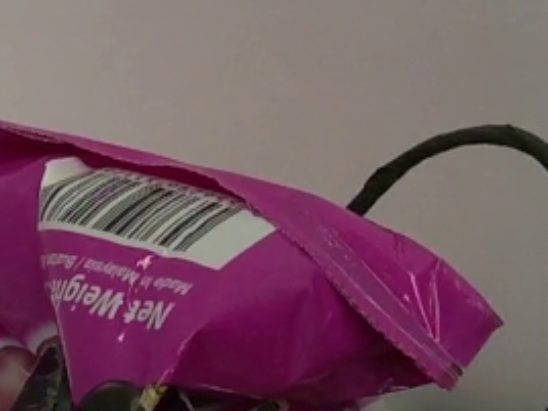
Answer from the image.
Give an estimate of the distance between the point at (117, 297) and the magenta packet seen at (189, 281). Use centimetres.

1.1 centimetres

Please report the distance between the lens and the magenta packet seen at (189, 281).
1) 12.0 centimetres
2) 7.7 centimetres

1

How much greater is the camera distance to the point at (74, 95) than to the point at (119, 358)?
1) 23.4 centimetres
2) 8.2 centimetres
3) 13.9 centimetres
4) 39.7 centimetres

4

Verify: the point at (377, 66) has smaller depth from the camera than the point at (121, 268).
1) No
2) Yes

1

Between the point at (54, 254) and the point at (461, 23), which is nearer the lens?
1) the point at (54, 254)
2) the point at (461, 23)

1

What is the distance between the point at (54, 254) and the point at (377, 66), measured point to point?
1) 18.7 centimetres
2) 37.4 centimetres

2

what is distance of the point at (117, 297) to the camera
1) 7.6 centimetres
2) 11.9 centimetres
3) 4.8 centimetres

2

